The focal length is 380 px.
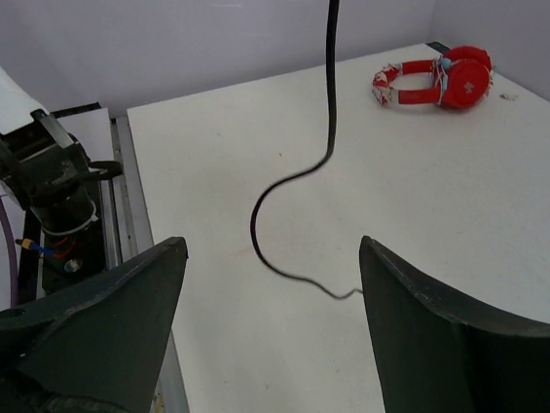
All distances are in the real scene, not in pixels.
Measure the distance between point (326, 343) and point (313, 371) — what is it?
30 mm

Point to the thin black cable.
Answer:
[333, 83]

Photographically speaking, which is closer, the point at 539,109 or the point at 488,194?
the point at 488,194

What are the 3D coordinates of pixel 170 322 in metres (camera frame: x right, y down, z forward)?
(-0.036, 0.041, 0.134)

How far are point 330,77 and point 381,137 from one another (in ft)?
0.675

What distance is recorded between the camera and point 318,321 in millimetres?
384

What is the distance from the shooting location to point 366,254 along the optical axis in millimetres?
138

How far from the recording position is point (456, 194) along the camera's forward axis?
502 mm

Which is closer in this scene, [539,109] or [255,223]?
[255,223]

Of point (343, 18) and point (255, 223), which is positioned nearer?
point (255, 223)

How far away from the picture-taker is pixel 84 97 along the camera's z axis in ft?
2.310

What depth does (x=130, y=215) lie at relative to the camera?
20.44 inches

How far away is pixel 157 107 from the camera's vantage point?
0.711 m

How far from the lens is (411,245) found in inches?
17.54

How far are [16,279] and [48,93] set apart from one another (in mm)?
392

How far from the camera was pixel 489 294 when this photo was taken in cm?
39.3

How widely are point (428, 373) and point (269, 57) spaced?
779 millimetres

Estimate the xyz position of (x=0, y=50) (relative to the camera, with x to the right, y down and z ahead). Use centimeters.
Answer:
(-43.5, -24.8, 61.2)
